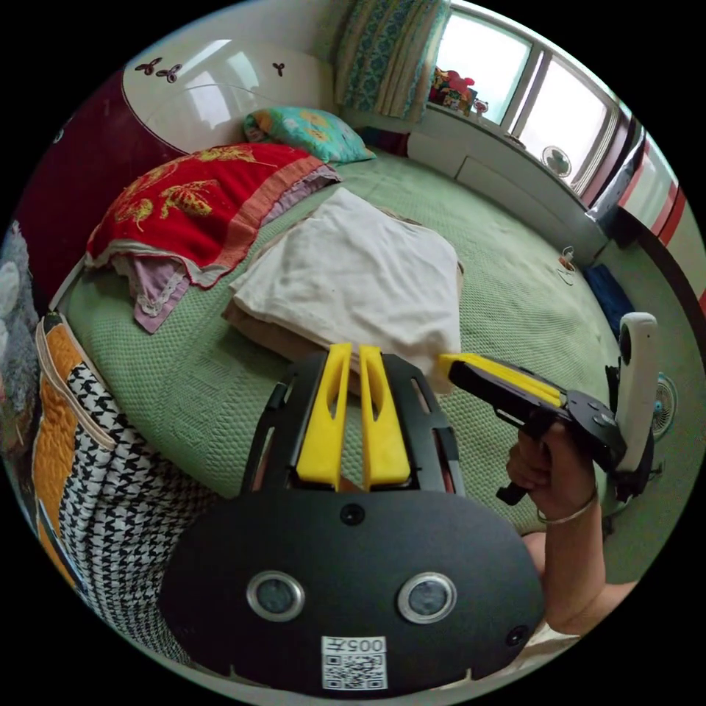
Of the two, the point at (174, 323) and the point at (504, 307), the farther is the point at (504, 307).
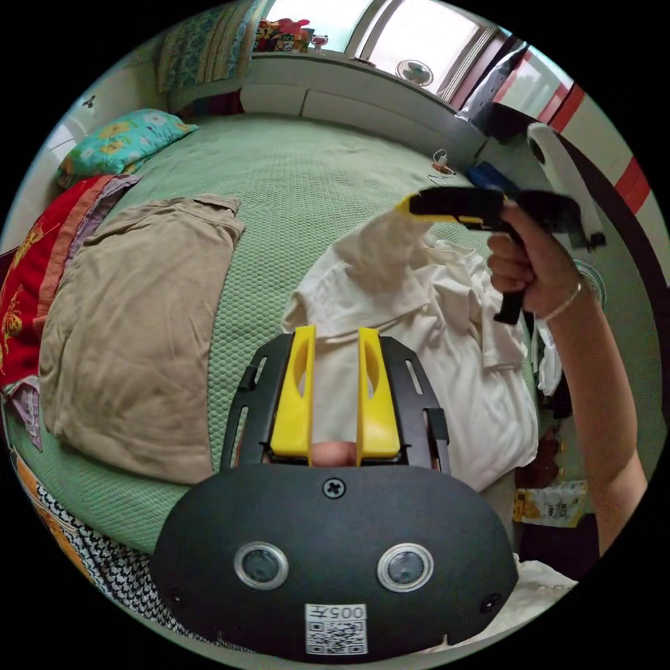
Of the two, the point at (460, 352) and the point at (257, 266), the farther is the point at (460, 352).
